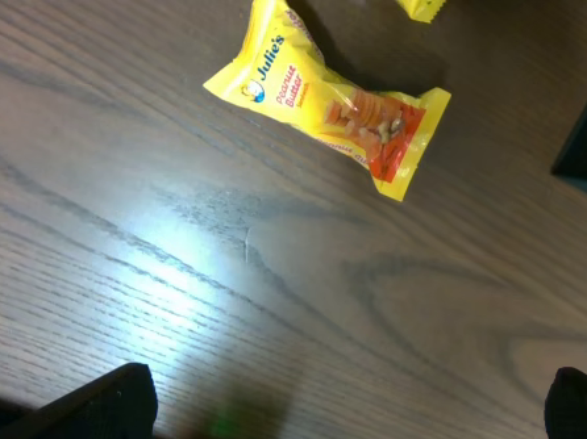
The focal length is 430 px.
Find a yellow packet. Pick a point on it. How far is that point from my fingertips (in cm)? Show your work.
Where the fingertips would meet: at (343, 388), depth ≈ 9.5 cm
Yellow packet: at (275, 80), depth ≈ 21.5 cm
Forward = object depth - fingertip depth = 21.5 - 9.5 = 12.0 cm
Right of the fingertips ≈ -3.5 cm
Down from the fingertips ≈ -11.3 cm
Distance = √(forward² + right² + down²) = √(12.0² + (-3.5)² + (-11.3)²) = 16.9 cm
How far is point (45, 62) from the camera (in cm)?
22.7
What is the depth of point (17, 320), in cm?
25.5
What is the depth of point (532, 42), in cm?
25.5
